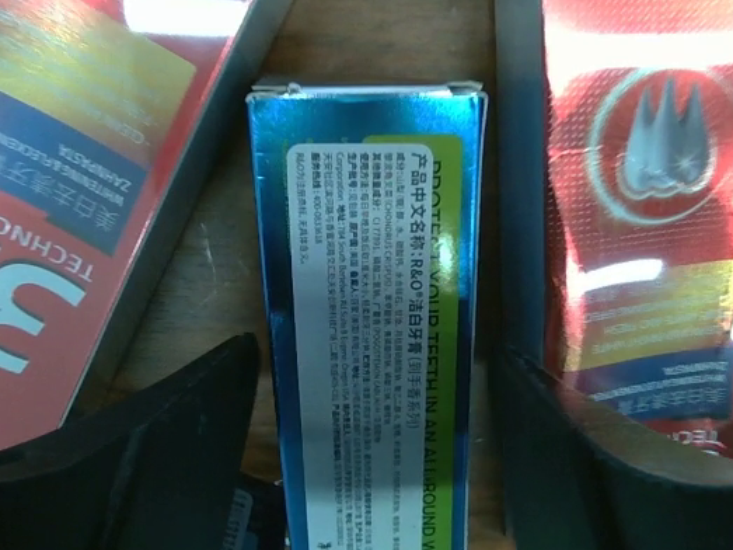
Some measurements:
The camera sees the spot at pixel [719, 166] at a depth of 113 millimetres.
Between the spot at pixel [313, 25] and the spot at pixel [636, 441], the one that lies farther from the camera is the spot at pixel [313, 25].
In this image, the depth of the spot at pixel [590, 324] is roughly 125 millimetres.
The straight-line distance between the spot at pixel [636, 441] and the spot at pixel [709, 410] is 75 millimetres.
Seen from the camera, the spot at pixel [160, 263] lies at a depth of 148 millimetres.
